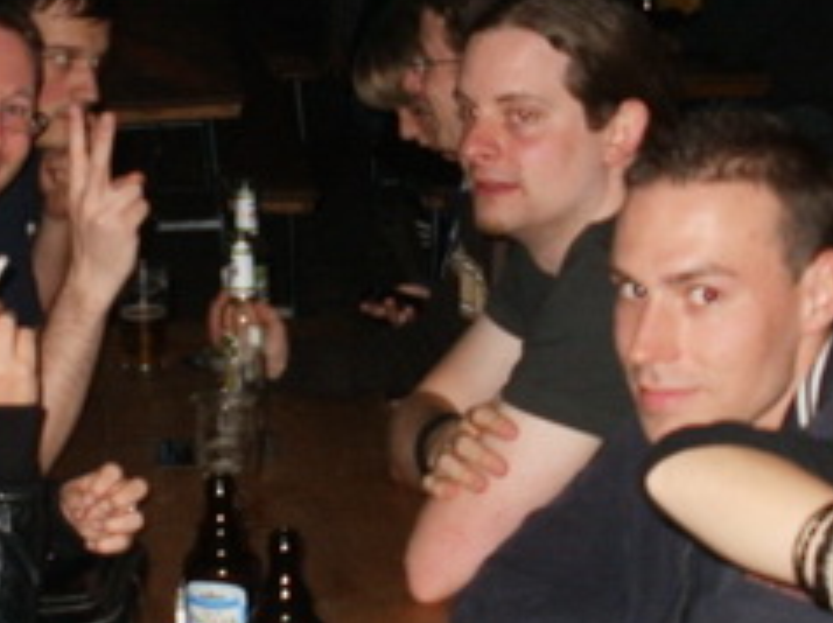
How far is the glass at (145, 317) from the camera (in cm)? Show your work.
Endpoints: (150, 261), (134, 371)
Actual size ≈ 15.7 cm
Size in pixels = √((150 − 134)² + (371 − 261)²) = 111 px
Focal length ≈ 1940 px
Depth = focal length × actual size / size in pixels = 1940 × 15.7 / 111 = 274.4 cm
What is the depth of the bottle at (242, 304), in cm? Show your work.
Endpoints: (239, 234), (241, 392)
Actual size ≈ 21.0 cm
Size in pixels = √((241 − 239)² + (392 − 234)²) = 158 px
Depth = focal length × actual size / size in pixels = 1940 × 21.0 / 158 = 257.8 cm
